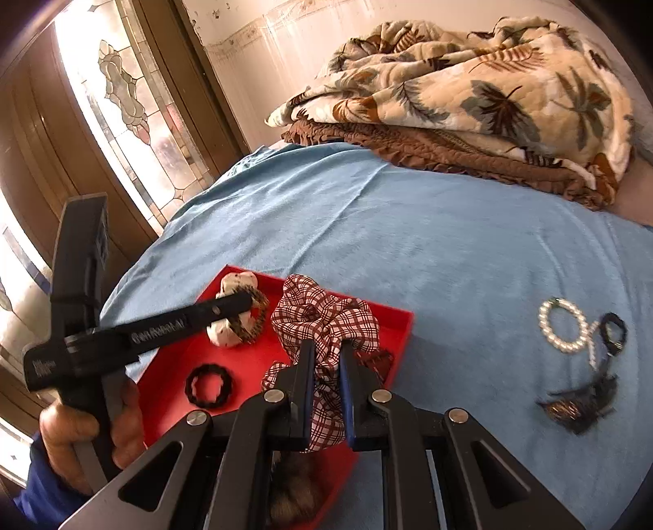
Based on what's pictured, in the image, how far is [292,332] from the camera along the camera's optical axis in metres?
0.134

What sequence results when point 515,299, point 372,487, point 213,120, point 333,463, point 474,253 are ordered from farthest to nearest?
point 213,120
point 474,253
point 515,299
point 333,463
point 372,487

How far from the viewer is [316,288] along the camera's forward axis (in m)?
0.145

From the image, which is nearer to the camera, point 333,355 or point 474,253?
point 333,355

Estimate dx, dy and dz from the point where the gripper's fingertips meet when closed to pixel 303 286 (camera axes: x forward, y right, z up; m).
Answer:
(0.017, -0.012, 0.033)

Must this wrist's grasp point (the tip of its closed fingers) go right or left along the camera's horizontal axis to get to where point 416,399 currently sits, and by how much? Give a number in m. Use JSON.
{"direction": "right", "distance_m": 0.078}

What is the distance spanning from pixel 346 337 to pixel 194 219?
53.2 centimetres

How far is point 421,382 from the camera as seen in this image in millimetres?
192

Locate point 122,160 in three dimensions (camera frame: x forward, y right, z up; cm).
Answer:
(62.2, -73.7, 44.6)

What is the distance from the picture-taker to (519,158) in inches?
11.78

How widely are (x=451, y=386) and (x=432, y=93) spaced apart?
458 millimetres

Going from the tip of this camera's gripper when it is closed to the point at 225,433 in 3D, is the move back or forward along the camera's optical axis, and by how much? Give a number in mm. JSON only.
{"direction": "back", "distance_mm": 68}

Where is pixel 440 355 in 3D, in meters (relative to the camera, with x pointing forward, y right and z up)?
(0.202, 0.107, -0.067)

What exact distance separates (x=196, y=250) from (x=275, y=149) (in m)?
0.440

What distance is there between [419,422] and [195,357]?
10.50 inches

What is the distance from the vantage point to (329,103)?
47.4 centimetres

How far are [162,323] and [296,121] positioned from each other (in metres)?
0.755

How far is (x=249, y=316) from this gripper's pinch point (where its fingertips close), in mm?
128

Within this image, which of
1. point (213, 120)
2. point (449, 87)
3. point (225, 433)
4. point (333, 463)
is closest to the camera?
point (225, 433)

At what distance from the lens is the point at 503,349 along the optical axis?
0.183m

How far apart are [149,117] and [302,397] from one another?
1.104 metres

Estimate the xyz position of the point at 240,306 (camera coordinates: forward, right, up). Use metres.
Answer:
(0.192, -0.065, -0.020)

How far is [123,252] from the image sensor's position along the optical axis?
0.730 m

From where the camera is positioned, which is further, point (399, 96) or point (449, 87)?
point (399, 96)

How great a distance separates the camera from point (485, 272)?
243mm

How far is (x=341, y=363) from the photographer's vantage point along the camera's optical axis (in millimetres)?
104

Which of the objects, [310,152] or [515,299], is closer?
[515,299]
